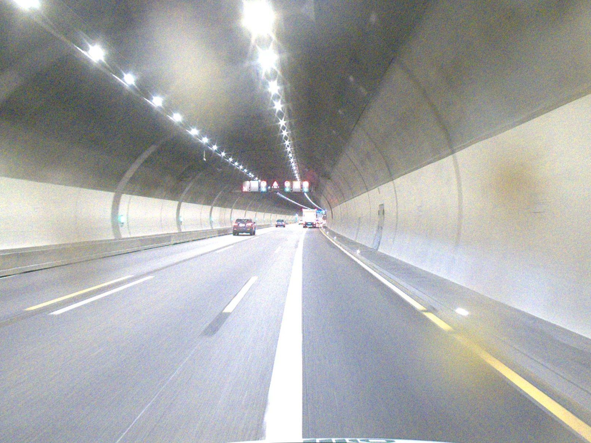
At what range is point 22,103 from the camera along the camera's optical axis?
23.2 metres

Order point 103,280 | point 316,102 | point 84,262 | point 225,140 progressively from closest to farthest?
point 103,280 → point 84,262 → point 316,102 → point 225,140

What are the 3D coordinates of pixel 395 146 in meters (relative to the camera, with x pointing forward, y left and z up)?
(21.07, -3.56, 2.55)

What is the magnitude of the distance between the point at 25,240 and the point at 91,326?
70.4ft

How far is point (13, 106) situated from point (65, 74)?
7.35 feet

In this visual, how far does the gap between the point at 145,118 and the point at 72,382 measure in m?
30.3

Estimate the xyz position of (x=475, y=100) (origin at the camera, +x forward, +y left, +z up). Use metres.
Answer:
(11.84, -3.61, 2.31)

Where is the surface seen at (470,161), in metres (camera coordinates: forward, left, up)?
(13.39, -3.96, 1.31)

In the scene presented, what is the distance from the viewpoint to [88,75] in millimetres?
24770

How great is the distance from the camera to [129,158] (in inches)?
1544

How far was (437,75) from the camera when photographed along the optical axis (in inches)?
509

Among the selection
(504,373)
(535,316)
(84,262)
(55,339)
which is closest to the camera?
(504,373)

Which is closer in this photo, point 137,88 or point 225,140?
point 137,88

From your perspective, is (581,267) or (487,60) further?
(487,60)

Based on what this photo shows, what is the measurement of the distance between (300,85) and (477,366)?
21.3 meters

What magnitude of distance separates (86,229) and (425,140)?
82.2 ft

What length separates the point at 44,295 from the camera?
12.4 m

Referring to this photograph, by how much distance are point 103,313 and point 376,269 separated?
33.0ft

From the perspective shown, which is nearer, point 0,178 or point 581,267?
point 581,267

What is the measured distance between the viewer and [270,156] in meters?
68.0

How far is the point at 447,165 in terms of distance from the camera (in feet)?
50.9

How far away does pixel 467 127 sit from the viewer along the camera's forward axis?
12.9m

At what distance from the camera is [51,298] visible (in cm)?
1188
